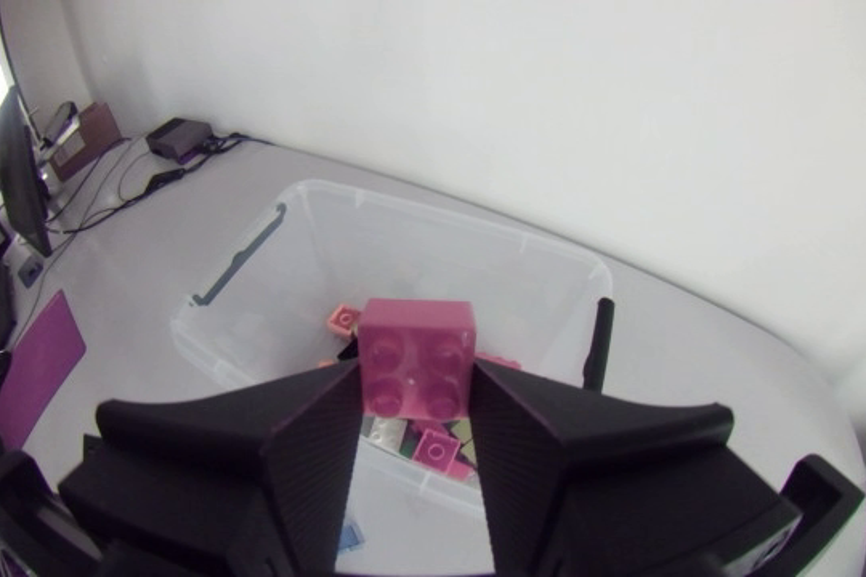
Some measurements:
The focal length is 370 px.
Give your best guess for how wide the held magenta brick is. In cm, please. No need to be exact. 3
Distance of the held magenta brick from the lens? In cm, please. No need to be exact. 9
